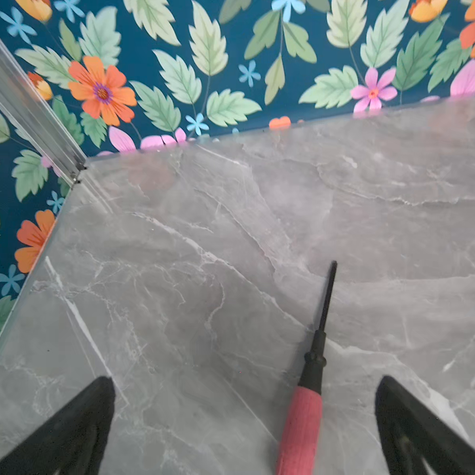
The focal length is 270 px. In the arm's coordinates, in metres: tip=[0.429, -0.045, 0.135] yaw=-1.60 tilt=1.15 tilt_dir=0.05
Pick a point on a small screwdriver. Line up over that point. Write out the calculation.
Small screwdriver: at (297, 456)
Spot straight below the gripper: (276, 431)
Offset right in the picture ~ 0.013 m
Offset up in the picture ~ -0.014 m
Picture right, in the arm's axes = (cos(yaw), sin(yaw)) = (cos(-1.60), sin(-1.60)) = (-0.029, -1.000)
Picture up, in the arm's axes = (-sin(yaw), cos(yaw)) = (1.000, -0.029)
Move = offset right * picture right + offset up * picture up = 0.013 * (-0.029, -1.000) + (-0.014) * (1.000, -0.029) = (-0.014, -0.013) m
New position = tip + move = (0.429, -0.045) + (-0.014, -0.013) = (0.415, -0.058) m
Length of the move = sqrt((-0.014)**2 + (-0.013)**2) = 0.019 m
Already lined up (within 0.02 m)? 0.019 < 0.02, so yes
